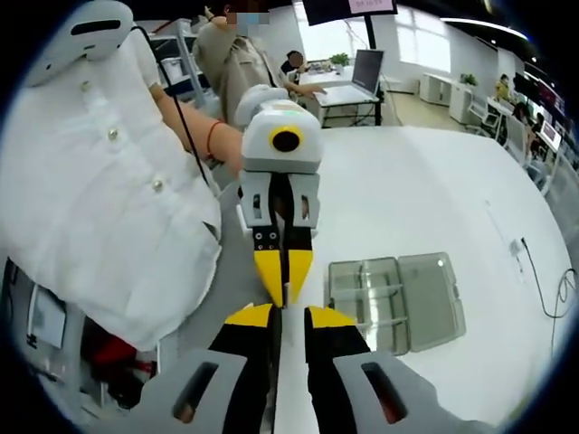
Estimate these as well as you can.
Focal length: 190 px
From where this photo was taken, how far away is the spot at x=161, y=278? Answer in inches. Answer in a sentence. The spot at x=161, y=278 sits about 6.5 inches away.
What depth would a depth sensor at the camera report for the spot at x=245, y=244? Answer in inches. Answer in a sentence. It's about 12.9 inches away.
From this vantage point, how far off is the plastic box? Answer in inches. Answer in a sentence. The depth is 9.0 inches.
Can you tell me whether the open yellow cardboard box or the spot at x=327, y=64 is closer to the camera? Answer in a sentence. I don't see the open yellow cardboard box anywhere in the frame.
